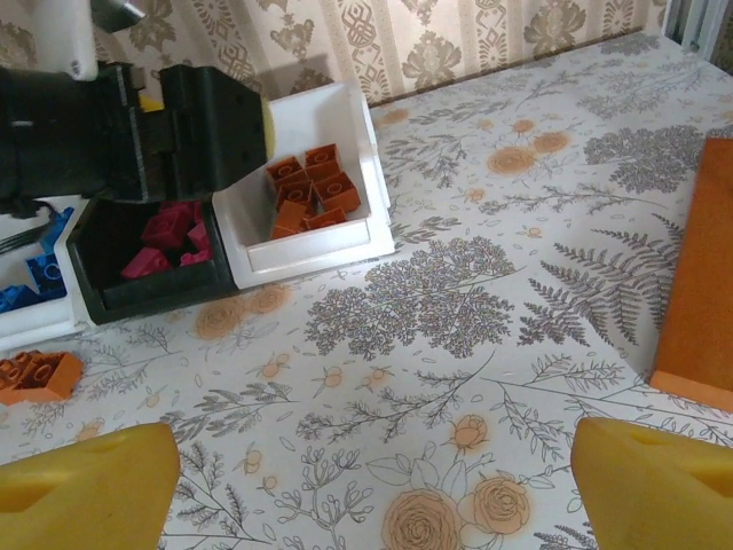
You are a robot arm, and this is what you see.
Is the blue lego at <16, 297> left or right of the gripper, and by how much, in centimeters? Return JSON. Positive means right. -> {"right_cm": -29.7}
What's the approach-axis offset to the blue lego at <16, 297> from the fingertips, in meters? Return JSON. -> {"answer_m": 0.262}
